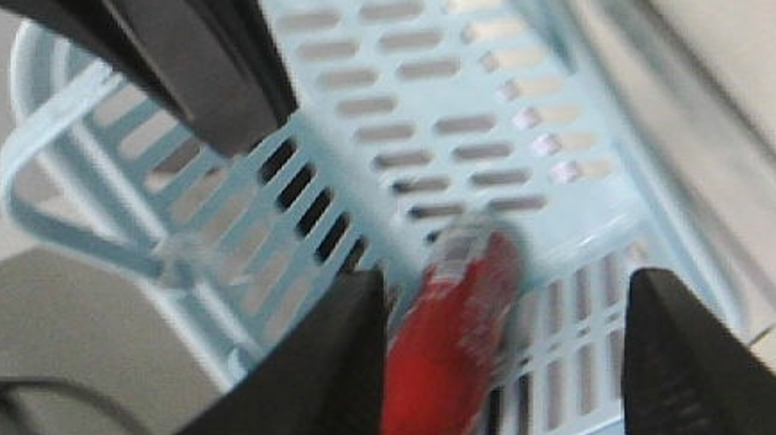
The light blue slotted plastic basket near (x=471, y=54) stays where it is. Does the slim red Coca-Cola bottle near (x=454, y=341) need to move up or down in the image to get there?
A: up
B: down
=> A
Moving the gripper left: does that take it away from the slim red Coca-Cola bottle near (x=454, y=341)?
A: Yes
B: No
=> B
Left or right: which lateral move takes the gripper toward the light blue slotted plastic basket near (x=471, y=54)?
A: right
B: left
=> B
